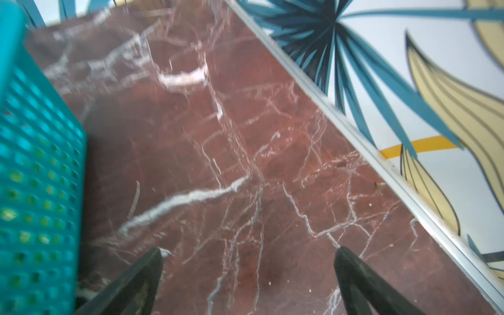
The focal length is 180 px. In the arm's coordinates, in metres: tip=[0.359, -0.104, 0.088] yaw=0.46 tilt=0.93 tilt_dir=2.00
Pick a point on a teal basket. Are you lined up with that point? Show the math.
Teal basket: pixel (42, 135)
Where the gripper would land if lowered straight down: (245, 253)
Gap right in the image ≈ -0.157 m
Gap up in the image ≈ 0.075 m
Image right, in the arm's axes = (cos(yaw), sin(yaw)) = (cos(0.46), sin(0.46)) = (0.896, 0.444)
Image up, in the arm's axes = (-sin(yaw), cos(yaw)) = (-0.444, 0.896)
Move = gap right × image right + gap up × image up = -0.157 × (0.896, 0.444) + 0.075 × (-0.444, 0.896) = (-0.174, -0.003) m
Goal = tip + move = (0.359, -0.104) + (-0.174, -0.003) = (0.185, -0.107) m
Length of the move = √((-0.174)² + (-0.003)²) = 0.174 m
Lined up (within 0.02 m)? 0.174 ≥ 0.02, so no
